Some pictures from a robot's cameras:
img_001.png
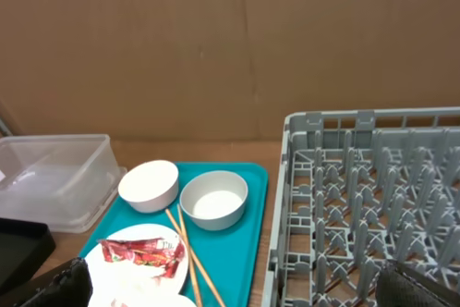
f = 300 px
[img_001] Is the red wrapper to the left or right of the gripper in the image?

left

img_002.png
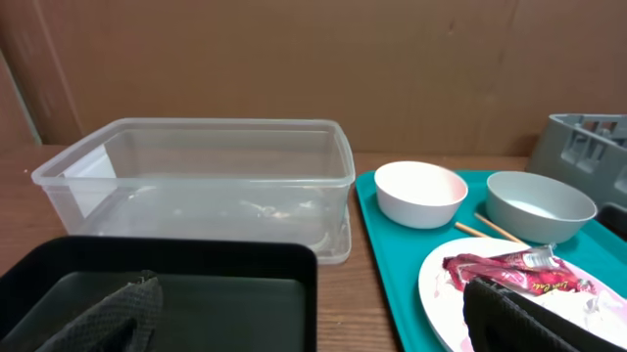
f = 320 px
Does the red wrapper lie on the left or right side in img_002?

right

